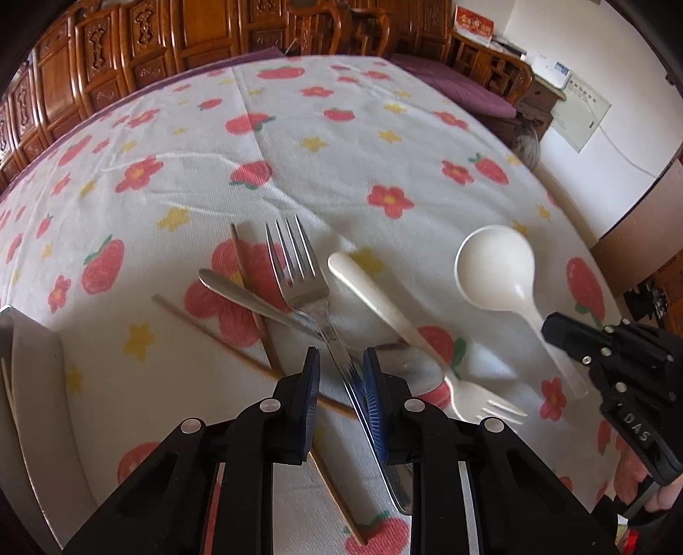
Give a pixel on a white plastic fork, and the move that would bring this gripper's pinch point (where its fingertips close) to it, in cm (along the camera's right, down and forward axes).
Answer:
(396, 324), offset (3.1, -1.6, 1.3)

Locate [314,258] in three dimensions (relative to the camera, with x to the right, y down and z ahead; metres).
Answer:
(-0.016, -0.020, 0.159)

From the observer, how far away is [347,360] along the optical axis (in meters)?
0.13

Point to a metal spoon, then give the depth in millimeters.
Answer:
[239,290], 143 millimeters

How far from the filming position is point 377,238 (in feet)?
0.56

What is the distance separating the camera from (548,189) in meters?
1.16

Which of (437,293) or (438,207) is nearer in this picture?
(437,293)

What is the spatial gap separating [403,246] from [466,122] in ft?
0.92

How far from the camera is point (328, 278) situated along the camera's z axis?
0.15 metres

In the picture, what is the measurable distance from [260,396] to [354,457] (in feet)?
0.19

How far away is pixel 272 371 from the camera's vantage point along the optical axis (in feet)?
0.42

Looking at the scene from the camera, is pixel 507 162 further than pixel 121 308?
Yes

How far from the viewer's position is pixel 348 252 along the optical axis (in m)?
0.16

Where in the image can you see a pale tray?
[36, 384]

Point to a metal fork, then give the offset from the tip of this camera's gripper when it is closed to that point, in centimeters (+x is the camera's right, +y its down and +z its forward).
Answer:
(298, 273), offset (-2.5, -4.5, 2.3)

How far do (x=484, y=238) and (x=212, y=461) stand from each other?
173 millimetres

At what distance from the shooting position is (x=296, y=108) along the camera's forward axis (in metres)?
0.25

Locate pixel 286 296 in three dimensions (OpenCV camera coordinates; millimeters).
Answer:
(-31, 3, 146)

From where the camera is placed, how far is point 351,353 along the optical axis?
5.35 inches

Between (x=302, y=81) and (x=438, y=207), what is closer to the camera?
(x=438, y=207)

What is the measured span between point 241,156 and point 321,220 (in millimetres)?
106
